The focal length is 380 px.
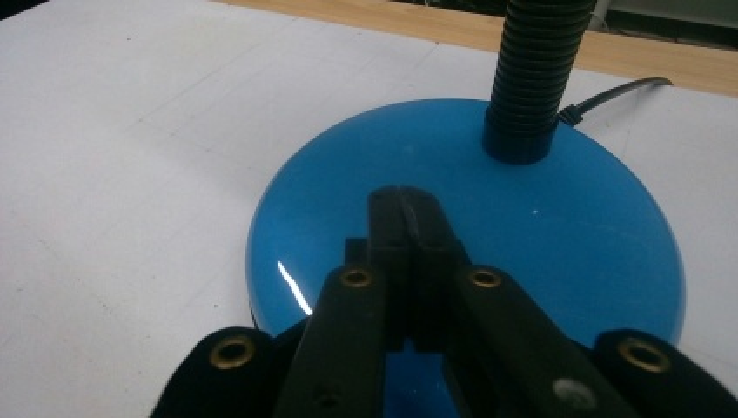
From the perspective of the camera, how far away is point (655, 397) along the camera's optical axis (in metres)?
0.050

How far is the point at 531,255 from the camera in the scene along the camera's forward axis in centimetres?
10.9

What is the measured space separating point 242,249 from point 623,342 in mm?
128

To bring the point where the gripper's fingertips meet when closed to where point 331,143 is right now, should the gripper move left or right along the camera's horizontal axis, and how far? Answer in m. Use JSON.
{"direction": "left", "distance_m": 0.023}

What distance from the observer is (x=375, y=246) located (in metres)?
0.081

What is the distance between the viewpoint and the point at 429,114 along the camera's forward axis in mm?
158

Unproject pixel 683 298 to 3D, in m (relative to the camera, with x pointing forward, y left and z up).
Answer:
(0.102, -0.086, -0.024)

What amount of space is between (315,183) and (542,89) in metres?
0.080

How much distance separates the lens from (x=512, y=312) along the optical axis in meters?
0.063

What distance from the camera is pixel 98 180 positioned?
187mm

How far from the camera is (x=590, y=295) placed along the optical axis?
0.328 feet

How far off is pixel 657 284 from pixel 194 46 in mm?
310

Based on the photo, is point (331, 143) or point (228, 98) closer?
point (331, 143)

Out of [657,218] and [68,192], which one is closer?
[657,218]

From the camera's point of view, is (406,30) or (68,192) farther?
(406,30)

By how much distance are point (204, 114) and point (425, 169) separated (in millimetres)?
148

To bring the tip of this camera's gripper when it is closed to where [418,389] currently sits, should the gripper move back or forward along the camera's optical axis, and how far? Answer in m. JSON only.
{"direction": "back", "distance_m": 0.035}

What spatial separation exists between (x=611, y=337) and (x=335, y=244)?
0.076 metres

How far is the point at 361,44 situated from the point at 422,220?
20.9cm

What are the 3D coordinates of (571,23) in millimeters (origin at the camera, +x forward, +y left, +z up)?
(105, -57, 52)

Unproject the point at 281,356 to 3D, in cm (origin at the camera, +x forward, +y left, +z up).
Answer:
(6.3, 1.4, -2.4)

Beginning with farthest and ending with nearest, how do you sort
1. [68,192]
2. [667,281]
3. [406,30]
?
[406,30], [68,192], [667,281]

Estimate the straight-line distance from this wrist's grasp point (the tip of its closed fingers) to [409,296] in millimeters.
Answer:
32

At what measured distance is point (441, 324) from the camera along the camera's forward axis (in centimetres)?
8.0

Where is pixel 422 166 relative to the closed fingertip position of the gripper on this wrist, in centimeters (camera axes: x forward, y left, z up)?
(2.4, -1.1, 2.4)

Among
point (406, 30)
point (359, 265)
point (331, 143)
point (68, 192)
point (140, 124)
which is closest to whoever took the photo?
point (359, 265)

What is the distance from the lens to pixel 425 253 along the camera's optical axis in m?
0.077
